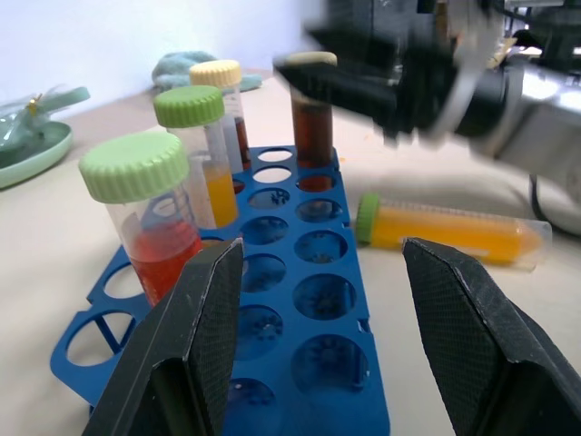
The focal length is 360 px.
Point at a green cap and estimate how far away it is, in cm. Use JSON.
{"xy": [138, 167], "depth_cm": 11.0}
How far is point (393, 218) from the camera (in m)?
0.237
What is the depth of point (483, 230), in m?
0.220
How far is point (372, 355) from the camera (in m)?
0.129
